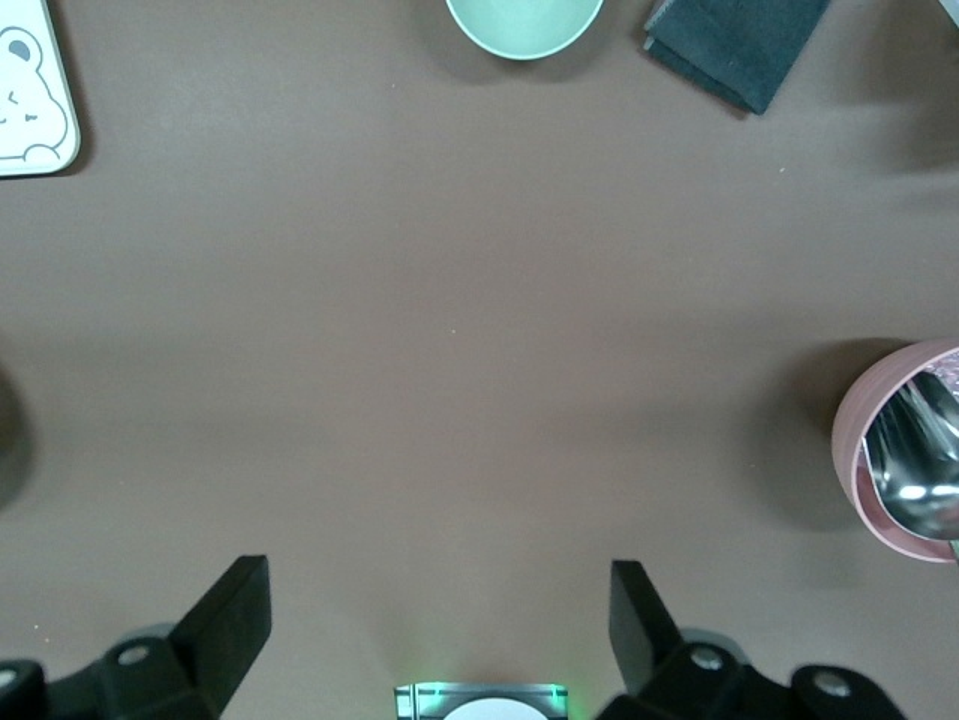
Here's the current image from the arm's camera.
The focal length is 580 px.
Input: How much farther forward along the gripper's axis is the green bowl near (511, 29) than the fingertips? Answer in centimetres. Tell me briefly.
Output: Roughly 32.3 cm ahead of the tips.
Input: Is the green bowl on the left or right of the gripper as seen in the photo? Tell me briefly.
Output: Right, judging by the image.
Input: up or down, gripper frame, gripper line to the green bowl, how far
Answer in centimetres. Answer in a sentence.
Output: The green bowl is 28.5 cm up.
